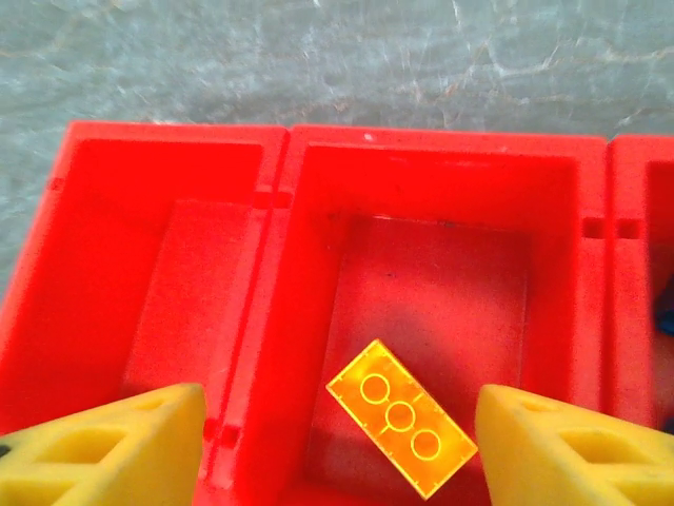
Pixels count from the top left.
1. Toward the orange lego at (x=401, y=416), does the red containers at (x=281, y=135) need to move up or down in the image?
down
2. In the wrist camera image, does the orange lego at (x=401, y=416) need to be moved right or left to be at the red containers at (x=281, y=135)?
left
